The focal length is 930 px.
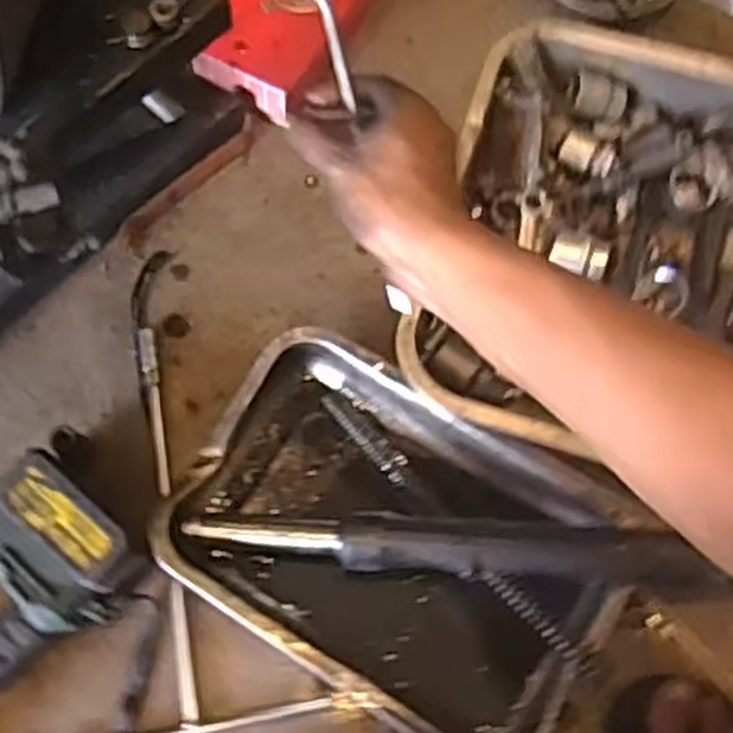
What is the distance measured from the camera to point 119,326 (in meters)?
0.764

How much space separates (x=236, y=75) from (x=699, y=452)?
58.3 cm

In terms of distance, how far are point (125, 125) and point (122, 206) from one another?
0.069 metres

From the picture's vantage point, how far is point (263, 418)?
72.4 cm

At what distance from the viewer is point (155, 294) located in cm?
77.5

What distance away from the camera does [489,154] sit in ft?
2.673

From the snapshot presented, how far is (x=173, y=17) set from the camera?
64.1 cm

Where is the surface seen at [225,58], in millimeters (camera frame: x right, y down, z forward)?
(-124, -267, 797)

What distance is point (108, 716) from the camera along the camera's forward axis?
671 mm

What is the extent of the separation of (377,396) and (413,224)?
0.302 metres

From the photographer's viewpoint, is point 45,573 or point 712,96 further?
point 712,96

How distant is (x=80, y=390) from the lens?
0.738 meters

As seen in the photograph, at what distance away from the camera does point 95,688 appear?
0.674 metres

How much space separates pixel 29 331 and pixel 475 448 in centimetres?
38.0

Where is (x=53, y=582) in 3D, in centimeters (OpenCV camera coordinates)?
(-21.2, 14.6, 61.5)

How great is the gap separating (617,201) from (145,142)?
410mm

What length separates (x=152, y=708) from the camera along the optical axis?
2.175 ft

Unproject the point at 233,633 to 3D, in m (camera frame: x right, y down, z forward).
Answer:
(-0.100, 0.197, 0.680)

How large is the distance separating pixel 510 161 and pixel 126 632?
495 millimetres
